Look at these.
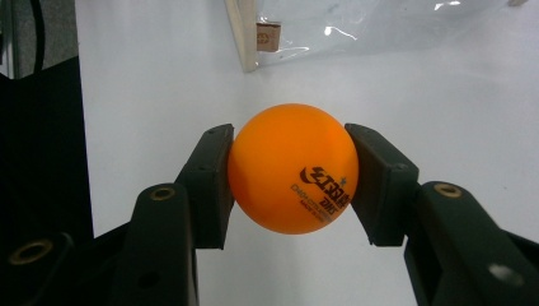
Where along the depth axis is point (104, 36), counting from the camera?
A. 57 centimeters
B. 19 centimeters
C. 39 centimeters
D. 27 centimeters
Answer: D.
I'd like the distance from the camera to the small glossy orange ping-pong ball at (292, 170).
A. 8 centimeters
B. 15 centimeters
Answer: A.
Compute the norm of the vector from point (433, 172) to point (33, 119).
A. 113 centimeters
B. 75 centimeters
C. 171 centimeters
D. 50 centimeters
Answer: D.
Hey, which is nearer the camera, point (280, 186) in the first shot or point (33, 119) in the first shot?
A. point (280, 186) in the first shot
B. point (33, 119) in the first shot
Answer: A.
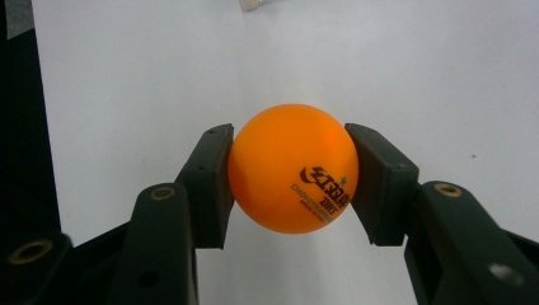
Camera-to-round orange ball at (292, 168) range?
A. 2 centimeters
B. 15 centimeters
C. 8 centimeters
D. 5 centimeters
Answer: C.
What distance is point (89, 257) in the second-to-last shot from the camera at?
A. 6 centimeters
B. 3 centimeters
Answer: A.
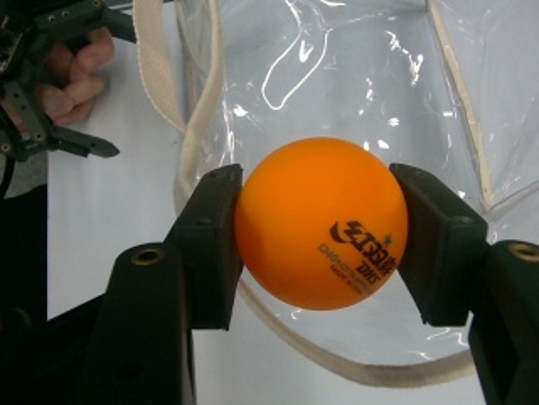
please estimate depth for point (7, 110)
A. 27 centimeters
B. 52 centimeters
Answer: A.
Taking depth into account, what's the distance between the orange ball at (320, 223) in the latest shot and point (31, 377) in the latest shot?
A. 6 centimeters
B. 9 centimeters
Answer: A.
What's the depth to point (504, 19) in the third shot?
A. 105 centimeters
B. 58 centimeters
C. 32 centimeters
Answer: C.
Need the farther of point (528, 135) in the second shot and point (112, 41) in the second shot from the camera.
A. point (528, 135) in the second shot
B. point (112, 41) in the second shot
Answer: B.
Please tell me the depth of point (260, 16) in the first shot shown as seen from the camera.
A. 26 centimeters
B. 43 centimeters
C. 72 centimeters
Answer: A.
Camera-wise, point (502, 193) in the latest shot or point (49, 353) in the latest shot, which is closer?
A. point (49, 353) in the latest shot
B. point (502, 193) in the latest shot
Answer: A.
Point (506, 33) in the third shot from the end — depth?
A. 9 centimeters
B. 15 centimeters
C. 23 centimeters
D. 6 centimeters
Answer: C.
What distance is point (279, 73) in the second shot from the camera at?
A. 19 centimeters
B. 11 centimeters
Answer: A.
